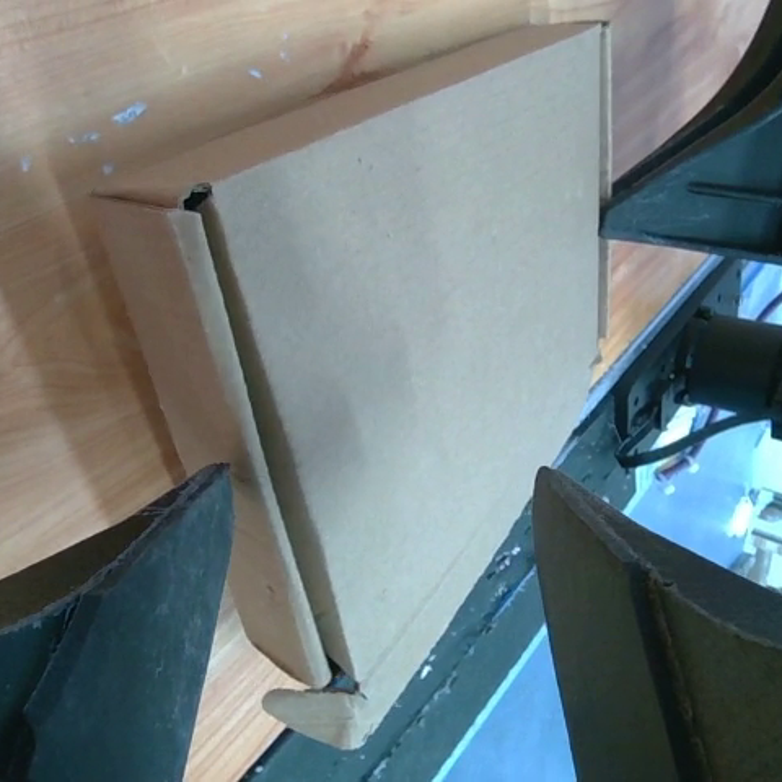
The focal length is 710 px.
**From fingertips to the cardboard at (357, 256), what's the distance (cm)? Roughly is fine. Just the number.**
5

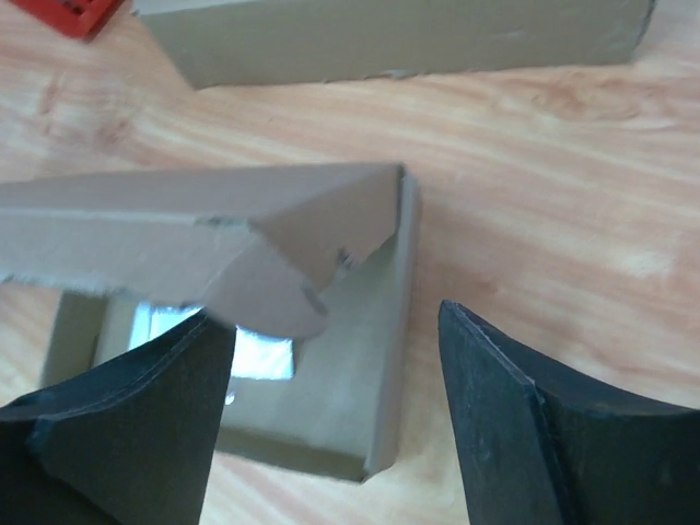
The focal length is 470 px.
**From fingertips to the paper box at (277, 245), what's the distance (cm)? Roughly is fine. Just the number.**
4

